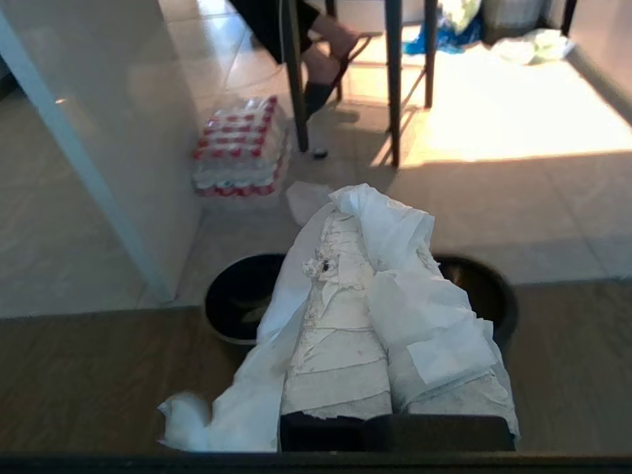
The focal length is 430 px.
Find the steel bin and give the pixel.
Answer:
[499,296]

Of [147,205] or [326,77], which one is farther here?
[326,77]

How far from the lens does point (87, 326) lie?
3.669 ft

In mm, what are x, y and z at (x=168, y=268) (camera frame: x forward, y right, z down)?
(1111, -380, 82)

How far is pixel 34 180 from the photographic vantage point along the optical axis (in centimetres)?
166.4

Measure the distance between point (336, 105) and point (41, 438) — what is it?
1.48m

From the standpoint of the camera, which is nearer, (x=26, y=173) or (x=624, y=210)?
(x=624, y=210)

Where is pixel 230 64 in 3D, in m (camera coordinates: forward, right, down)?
(2.260, -0.448, -0.908)

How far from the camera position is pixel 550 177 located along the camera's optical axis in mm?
1306

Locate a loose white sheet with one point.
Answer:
[399,263]

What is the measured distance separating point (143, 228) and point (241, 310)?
1.115ft

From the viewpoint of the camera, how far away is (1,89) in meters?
2.28

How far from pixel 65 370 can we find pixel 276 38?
3.592ft

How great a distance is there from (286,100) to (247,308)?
1.26m

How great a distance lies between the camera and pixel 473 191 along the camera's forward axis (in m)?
1.30

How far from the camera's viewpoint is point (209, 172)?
1.29 metres

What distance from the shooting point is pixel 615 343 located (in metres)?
0.90

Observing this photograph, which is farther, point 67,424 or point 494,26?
point 494,26

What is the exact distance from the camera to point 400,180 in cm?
138.7
